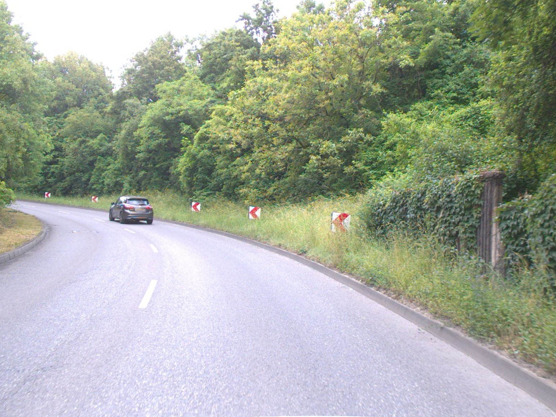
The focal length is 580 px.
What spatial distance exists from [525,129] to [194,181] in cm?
3270

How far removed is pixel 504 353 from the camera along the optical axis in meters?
5.43

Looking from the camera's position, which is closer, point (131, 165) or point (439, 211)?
point (439, 211)

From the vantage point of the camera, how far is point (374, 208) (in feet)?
44.5

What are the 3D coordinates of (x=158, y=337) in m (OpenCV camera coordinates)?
(-1.38, 1.42, 6.74)

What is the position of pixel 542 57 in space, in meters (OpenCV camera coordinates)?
(3.80, -2.06, 8.16)

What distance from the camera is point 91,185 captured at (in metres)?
56.7

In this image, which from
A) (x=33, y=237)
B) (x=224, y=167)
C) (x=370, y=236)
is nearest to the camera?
(x=370, y=236)

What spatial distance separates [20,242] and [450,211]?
43.7 feet

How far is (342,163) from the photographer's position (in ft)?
77.0

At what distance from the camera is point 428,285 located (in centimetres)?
840

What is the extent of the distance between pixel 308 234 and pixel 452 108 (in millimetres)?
7408

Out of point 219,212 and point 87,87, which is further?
point 87,87

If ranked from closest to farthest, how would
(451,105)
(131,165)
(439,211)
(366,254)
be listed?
(439,211) < (366,254) < (451,105) < (131,165)

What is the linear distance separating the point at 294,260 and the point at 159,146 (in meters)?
34.2

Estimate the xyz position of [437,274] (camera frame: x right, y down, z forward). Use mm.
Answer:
(2383, 942, 8561)

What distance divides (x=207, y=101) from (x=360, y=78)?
22.1 metres

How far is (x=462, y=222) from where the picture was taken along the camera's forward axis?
9.59m

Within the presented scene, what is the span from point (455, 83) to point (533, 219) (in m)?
17.2

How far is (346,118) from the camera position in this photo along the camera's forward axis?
27.0 m

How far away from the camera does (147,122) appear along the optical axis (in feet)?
147

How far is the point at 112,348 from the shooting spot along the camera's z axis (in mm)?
6213

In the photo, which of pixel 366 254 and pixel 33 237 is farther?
pixel 33 237
